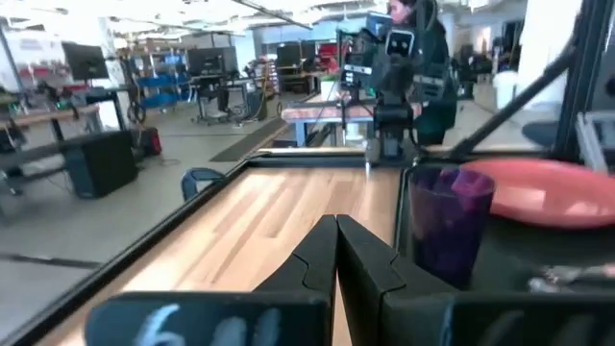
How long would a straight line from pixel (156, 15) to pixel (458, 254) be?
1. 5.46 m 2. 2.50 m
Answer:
1. 5.46 m
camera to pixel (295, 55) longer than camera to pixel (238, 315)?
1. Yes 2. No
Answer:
1. Yes
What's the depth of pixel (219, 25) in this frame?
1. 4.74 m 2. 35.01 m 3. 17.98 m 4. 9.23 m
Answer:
1. 4.74 m
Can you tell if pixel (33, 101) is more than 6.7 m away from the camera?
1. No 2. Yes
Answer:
1. No
